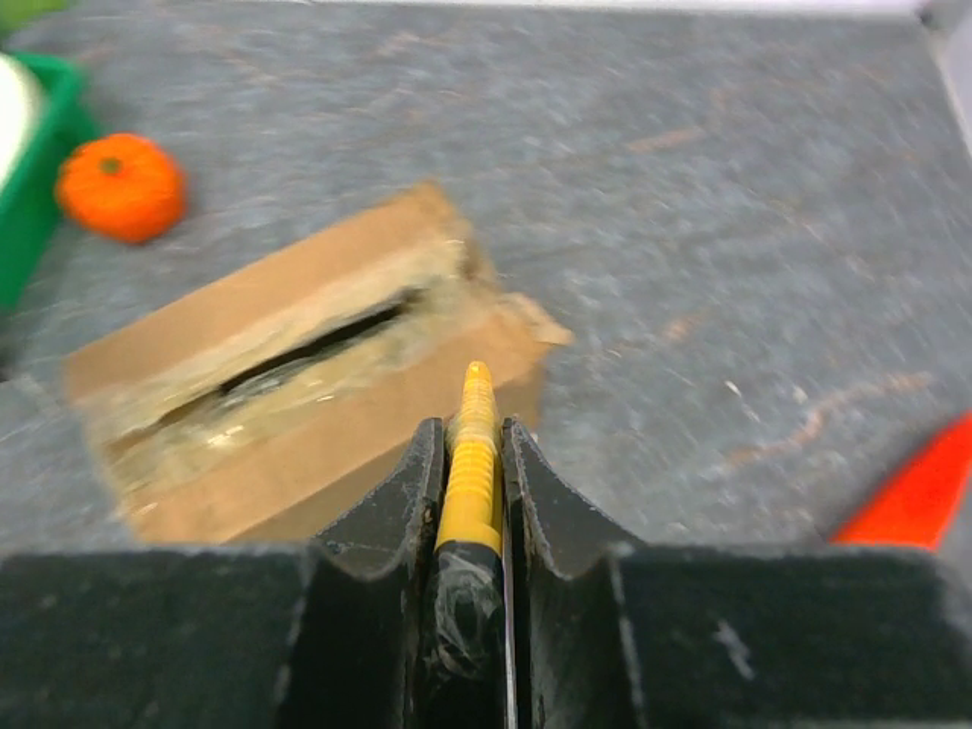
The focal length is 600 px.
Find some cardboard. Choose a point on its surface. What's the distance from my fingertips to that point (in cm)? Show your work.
Where the fingertips would meet: at (474, 438), depth: about 14.9 cm
Cardboard: at (245, 413), depth: about 26.8 cm
Ahead = object depth - fingertip depth = 26.8 - 14.9 = 11.9 cm
Right of the fingertips: about -10.5 cm
Down from the fingertips: about 0.4 cm
Total distance = sqrt(ahead^2 + right^2 + down^2) = sqrt(11.9^2 + (-10.5)^2 + 0.4^2) = 15.9 cm
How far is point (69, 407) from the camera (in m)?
0.406
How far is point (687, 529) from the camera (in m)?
0.383
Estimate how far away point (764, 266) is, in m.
0.455
